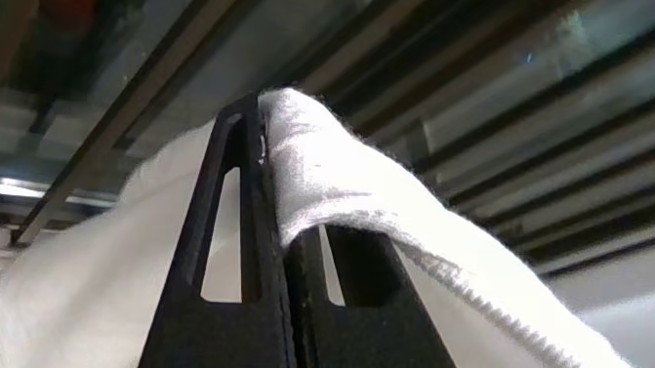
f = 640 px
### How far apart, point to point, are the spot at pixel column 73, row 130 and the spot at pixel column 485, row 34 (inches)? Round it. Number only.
17

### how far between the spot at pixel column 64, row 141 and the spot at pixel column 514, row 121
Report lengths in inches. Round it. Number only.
20

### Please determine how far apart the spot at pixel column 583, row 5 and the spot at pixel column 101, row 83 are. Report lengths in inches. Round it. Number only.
17

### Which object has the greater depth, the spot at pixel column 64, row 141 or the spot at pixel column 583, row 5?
spot at pixel column 64, row 141

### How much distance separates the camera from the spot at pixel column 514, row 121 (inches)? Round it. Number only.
29

